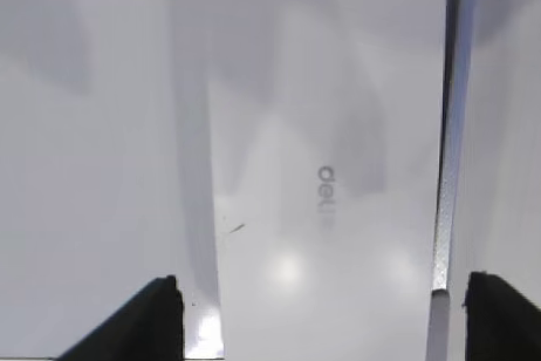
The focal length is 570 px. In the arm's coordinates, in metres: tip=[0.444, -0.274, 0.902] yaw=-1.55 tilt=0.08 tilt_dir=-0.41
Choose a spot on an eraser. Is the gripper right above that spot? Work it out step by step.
Eraser: at (323, 164)
Spot straight below the gripper: (315, 234)
Offset right in the image ≈ 0.002 m
Offset up in the image ≈ 0.019 m
Image right, in the arm's axes = (cos(yaw), sin(yaw)) = (cos(-1.55), sin(-1.55)) = (0.021, -1.000)
Image up, in the arm's axes = (-sin(yaw), cos(yaw)) = (1.000, 0.021)
Move = offset right × image right + offset up × image up = 0.002 × (0.021, -1.000) + 0.019 × (1.000, 0.021) = (0.019, -0.002) m
New position = tip + move = (0.444, -0.274) + (0.019, -0.002) = (0.463, -0.276) m
Length of the move = √(0.019² + (-0.002)²) = 0.019 m
Lined up (within 0.02 m)? 0.019 < 0.02, so yes
